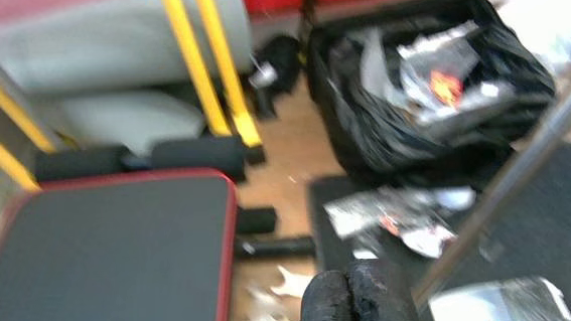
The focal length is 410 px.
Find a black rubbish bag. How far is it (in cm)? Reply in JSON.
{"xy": [379, 144], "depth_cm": 84.8}
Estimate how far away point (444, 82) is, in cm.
100.8
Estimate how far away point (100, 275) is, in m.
0.438
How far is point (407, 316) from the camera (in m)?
0.074
